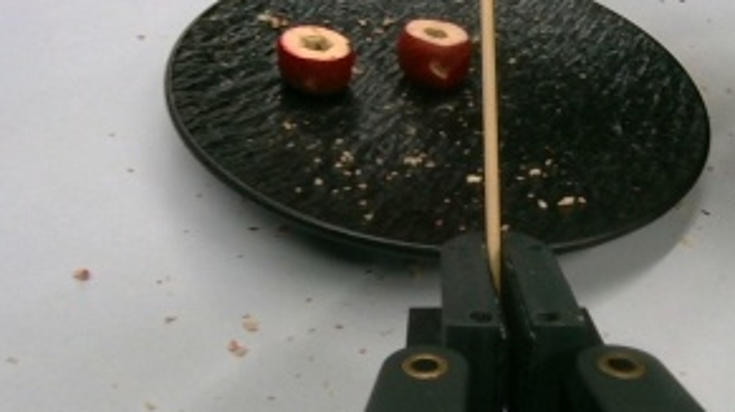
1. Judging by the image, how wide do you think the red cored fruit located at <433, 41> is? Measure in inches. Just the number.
1.1
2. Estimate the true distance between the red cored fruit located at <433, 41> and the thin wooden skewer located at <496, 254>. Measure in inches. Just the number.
5.6
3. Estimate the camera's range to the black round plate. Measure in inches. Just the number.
7.5
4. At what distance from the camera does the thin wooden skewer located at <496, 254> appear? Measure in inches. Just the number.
3.9
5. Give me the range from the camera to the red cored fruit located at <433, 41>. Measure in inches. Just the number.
8.5
